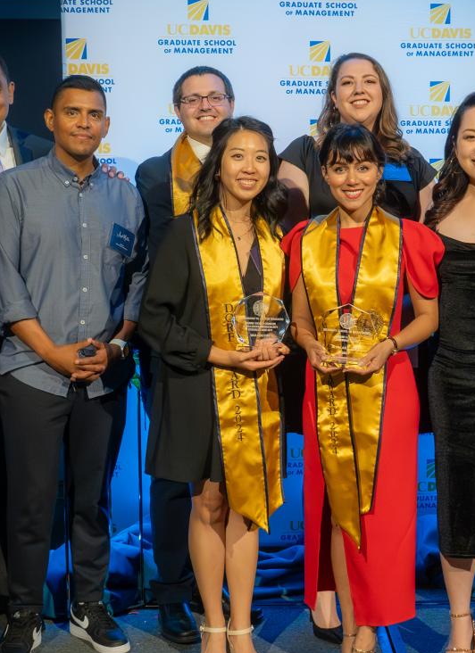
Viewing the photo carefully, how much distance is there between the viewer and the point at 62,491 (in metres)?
3.82

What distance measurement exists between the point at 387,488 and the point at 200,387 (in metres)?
0.60

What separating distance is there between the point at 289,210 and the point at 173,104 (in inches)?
29.0

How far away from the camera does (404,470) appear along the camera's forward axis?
2.69m

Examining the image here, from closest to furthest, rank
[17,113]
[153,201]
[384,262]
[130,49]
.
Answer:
[384,262] < [153,201] < [130,49] < [17,113]

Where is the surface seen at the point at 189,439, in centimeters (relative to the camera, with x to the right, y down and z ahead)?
(-14, 33, 271)

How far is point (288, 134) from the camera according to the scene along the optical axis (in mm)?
3883

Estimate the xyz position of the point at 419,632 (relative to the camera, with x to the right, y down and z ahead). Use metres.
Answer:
(0.61, 1.03, 3.16)

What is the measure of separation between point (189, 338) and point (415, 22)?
1.95 metres

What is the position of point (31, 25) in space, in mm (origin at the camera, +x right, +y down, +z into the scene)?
(-1591, -2330, 7250)

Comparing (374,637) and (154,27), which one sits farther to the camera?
(154,27)

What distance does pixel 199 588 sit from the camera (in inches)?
111

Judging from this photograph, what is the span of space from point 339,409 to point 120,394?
0.76 m

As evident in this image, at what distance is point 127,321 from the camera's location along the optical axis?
300 centimetres

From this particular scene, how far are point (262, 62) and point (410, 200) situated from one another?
105cm

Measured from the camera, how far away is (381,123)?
319 centimetres

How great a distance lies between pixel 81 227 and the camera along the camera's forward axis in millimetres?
2890

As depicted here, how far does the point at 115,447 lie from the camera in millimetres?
3085

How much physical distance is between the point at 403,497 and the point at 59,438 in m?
1.06

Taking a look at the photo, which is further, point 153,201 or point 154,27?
point 154,27

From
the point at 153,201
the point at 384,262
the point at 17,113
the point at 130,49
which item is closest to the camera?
the point at 384,262

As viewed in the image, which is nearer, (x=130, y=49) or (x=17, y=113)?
(x=130, y=49)

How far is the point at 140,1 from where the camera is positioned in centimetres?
379
